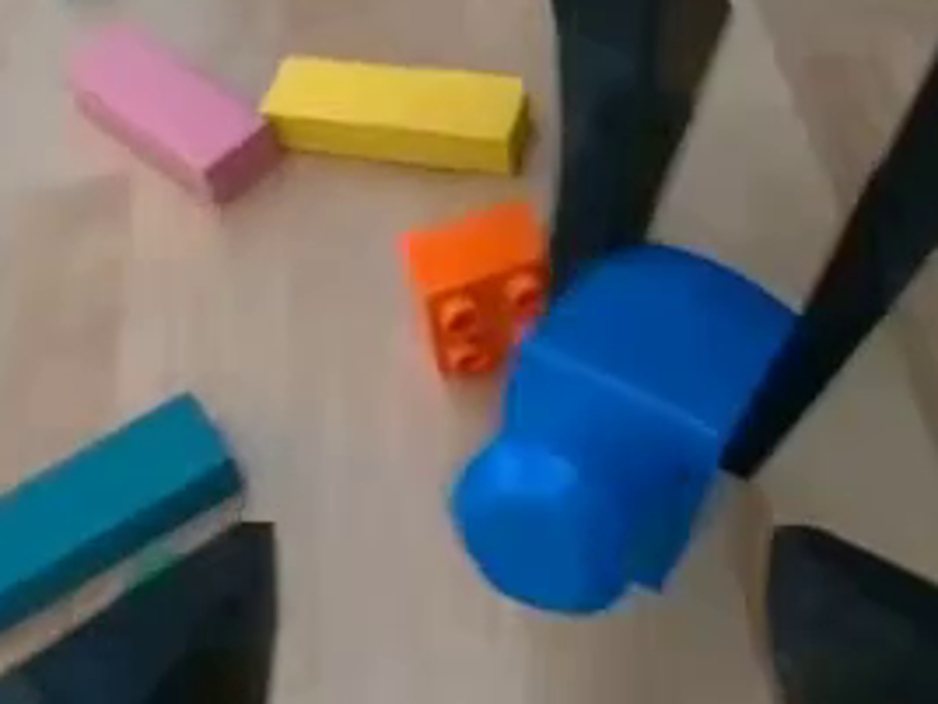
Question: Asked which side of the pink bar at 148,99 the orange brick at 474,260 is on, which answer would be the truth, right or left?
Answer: right

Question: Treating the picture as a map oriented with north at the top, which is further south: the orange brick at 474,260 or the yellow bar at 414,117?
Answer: the orange brick

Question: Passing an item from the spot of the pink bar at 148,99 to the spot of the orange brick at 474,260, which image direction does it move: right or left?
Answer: right

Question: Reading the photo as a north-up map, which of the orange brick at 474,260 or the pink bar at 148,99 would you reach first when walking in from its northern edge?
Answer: the pink bar

